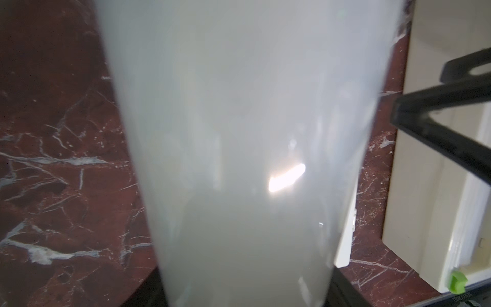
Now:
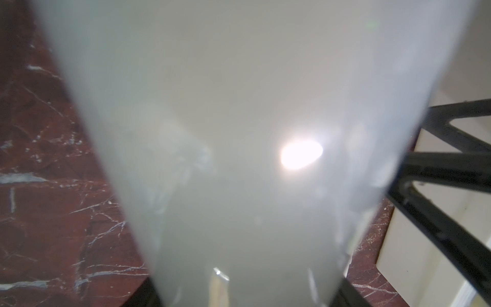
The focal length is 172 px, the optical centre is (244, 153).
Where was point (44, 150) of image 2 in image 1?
[106, 138]
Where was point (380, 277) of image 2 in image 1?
[389, 254]
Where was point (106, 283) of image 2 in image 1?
[145, 254]
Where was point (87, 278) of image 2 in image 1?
[130, 249]
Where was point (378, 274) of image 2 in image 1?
[386, 250]
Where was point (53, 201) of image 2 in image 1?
[109, 180]
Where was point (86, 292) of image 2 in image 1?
[128, 263]
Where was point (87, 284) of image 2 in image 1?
[130, 254]
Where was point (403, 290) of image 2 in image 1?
[407, 256]
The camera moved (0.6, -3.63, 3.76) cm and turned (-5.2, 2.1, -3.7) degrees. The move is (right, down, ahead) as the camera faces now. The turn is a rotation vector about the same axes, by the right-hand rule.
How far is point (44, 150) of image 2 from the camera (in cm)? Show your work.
Match in image 1: (106, 138)
Lens distortion: small
Corrected for the turn = (106, 138) rotated by (5.2, -2.1, 3.7) degrees = (95, 112)
Disparity in x = 95 - 44 = 51 px
Pixels from centre = 95 - 244 = -149 px
Depth = (focal length * move right - pixels from centre * move ahead) / disparity = (172 * 0.6 - (-149) * 3.76) / 51 = (103.2 - (-560.24)) / 51 = 663.44 / 51 = 13.0 cm
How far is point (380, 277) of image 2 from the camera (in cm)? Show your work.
Match in image 1: (389, 254)
Lens distortion: small, but non-square pixels can throw off triangulation
Estimated depth: about 26.6 cm
